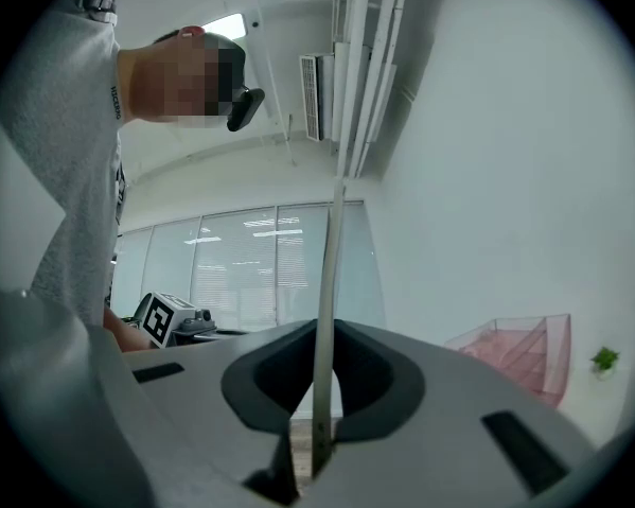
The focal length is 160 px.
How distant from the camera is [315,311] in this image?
1.49 metres

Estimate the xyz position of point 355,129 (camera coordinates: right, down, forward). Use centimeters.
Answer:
(37.0, -122.5, 129.9)

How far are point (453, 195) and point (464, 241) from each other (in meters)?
0.28

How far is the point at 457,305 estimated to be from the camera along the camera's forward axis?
76.9cm

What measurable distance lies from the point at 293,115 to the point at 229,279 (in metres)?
2.09

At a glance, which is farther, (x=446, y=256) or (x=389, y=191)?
(x=389, y=191)

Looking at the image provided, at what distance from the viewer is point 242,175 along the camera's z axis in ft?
6.34

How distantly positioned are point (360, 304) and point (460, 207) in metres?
1.17

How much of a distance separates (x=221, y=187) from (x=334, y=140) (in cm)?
158.9

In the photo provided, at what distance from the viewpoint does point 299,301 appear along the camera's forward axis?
1518 mm

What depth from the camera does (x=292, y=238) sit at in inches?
66.45

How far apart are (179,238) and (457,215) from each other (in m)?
2.83

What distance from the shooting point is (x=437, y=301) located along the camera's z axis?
0.95m

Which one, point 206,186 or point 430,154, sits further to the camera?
point 206,186

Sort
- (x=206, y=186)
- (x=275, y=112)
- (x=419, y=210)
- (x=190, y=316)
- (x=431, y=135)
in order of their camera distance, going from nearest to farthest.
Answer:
1. (x=190, y=316)
2. (x=431, y=135)
3. (x=419, y=210)
4. (x=275, y=112)
5. (x=206, y=186)

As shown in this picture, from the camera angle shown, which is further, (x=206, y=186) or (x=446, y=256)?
(x=206, y=186)

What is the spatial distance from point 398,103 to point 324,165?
113.9 cm

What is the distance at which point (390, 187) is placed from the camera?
1.56 m

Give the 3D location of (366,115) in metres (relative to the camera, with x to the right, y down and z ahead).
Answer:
(0.420, -1.217, 1.082)

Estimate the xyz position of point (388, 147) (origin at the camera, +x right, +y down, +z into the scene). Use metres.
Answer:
(0.780, -1.166, 1.457)

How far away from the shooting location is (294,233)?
1.70m

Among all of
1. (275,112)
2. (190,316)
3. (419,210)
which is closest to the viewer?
(190,316)

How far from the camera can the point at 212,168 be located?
79.06 inches
